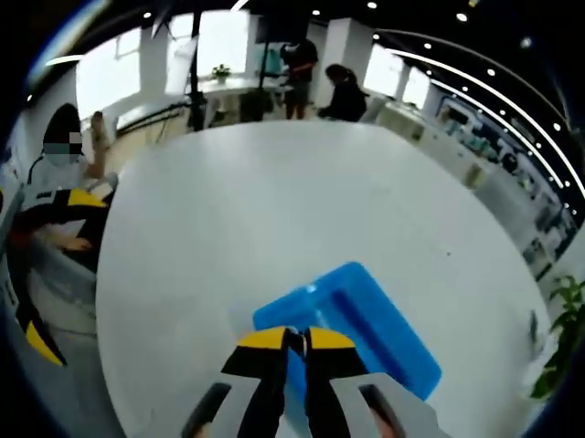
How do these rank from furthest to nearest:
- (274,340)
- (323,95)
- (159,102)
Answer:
(323,95) > (159,102) > (274,340)

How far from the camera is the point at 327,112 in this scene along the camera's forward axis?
1.49 meters

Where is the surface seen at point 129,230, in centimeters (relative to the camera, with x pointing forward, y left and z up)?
(23.8, 28.1, 0.3)

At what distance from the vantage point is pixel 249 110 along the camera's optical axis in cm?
201.6

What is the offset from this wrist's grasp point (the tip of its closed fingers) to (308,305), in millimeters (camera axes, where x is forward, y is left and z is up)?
(77, -10, -19)

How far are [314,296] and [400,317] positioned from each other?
9.2 centimetres

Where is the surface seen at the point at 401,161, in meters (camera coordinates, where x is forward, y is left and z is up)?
(0.561, -0.365, 0.241)

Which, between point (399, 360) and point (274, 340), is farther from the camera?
point (399, 360)

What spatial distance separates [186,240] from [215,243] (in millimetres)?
45

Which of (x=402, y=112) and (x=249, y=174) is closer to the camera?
(x=249, y=174)

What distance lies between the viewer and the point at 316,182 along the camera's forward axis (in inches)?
14.96

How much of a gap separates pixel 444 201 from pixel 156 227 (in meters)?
0.69

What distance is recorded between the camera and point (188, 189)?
1.055 ft

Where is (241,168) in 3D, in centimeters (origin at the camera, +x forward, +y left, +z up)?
(38.4, 11.3, 13.5)

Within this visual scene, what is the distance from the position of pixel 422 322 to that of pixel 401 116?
360.3 cm

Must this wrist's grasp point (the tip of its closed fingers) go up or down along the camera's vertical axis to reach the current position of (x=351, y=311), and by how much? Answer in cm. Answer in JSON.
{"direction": "down", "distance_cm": 3.1}

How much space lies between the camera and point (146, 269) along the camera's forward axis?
20.4 cm

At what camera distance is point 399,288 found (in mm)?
240

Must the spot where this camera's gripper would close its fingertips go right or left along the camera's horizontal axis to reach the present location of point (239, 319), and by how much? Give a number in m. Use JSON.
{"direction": "left", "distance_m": 0.064}

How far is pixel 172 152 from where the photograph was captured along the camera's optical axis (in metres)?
0.42

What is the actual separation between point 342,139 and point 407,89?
5.67 meters

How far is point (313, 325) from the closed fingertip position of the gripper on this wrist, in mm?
82

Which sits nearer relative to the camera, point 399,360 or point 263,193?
point 399,360

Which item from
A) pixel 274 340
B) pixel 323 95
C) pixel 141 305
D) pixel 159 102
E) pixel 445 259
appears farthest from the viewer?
pixel 323 95

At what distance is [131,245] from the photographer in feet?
0.73

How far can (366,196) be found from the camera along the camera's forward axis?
374mm

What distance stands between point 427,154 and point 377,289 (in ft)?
8.62
